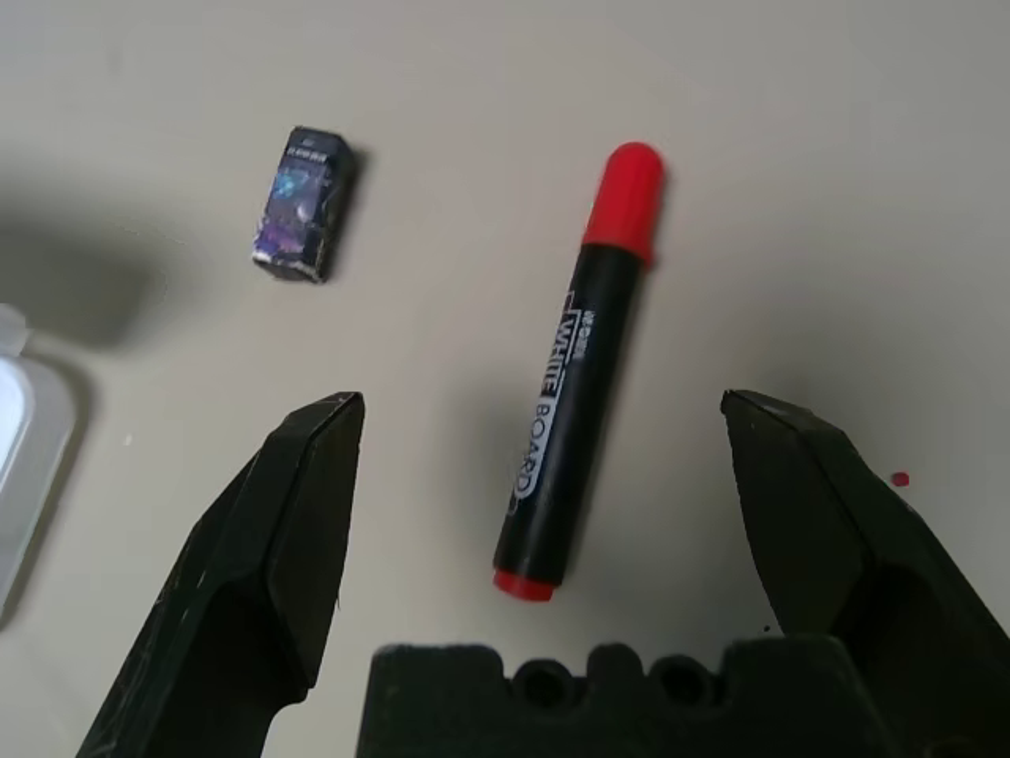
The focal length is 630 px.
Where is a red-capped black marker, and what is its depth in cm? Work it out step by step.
Position in the image: (616, 256)
Endpoints: (519, 598), (645, 146)
Span in pixels = √((645 - 519)² + (598 - 146)²) = 469 px
Real span ≈ 12.2 cm
Distance = focal length · real span / span in pixels = 630 · 12.2 / 469 = 16.4 cm
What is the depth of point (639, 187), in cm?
16.5
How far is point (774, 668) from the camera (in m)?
0.06
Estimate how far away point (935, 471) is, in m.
0.15
